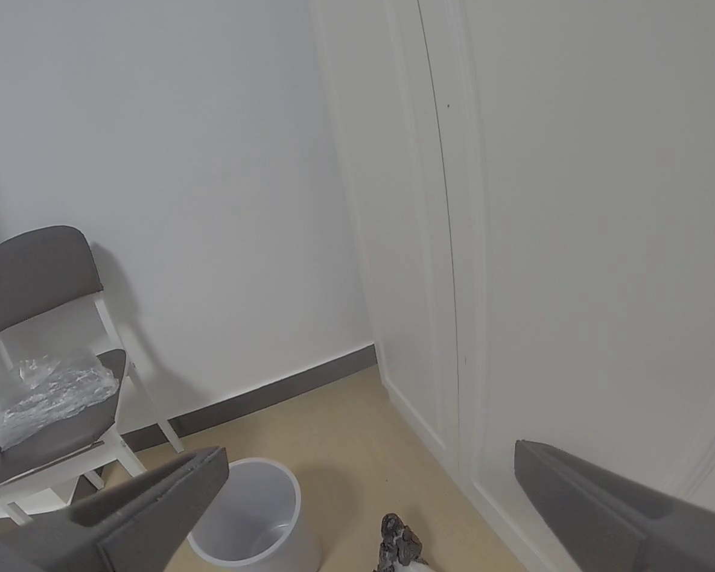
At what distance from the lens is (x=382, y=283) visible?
67.6cm

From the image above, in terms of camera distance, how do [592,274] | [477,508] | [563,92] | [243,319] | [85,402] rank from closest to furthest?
[563,92], [592,274], [85,402], [477,508], [243,319]

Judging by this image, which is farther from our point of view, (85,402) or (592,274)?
(85,402)

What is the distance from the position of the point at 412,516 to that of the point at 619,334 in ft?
2.139

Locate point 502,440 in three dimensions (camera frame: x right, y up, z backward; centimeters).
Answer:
(21.9, -23.4, -41.2)

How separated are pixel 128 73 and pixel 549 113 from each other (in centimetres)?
95.1

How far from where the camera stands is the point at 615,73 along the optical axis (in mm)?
145

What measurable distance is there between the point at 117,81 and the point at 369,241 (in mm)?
794

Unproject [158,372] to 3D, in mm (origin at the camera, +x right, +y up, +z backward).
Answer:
(-642, -274, -879)

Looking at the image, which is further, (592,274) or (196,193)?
(196,193)

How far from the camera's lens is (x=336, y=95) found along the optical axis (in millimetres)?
580

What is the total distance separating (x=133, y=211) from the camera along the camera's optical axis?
0.727 metres

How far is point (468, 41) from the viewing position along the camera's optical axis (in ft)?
0.817

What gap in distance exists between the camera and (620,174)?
17.2cm

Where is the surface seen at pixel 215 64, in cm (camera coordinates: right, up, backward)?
(-38.3, 59.5, -68.8)

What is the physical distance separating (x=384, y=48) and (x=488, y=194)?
10.57 inches

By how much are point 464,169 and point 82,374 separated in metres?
0.764

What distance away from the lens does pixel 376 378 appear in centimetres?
111.9

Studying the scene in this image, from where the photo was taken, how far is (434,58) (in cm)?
30.0

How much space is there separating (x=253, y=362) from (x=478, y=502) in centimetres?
78.4

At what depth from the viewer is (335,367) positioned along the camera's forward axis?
112.4cm

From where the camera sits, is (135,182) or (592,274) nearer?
(592,274)

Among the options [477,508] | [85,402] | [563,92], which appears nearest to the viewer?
[563,92]
